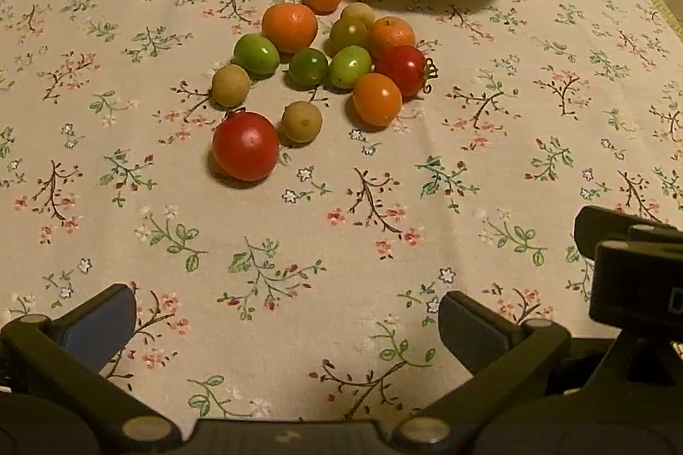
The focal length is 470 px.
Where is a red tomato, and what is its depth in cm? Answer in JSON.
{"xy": [246, 146], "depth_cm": 26.4}
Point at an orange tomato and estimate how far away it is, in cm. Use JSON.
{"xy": [377, 97], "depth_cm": 29.4}
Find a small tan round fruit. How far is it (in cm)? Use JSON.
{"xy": [303, 120], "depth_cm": 28.4}
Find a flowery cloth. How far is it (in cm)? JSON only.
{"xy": [56, 174], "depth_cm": 28.2}
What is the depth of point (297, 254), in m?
0.254
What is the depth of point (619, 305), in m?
0.082
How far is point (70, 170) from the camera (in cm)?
28.4
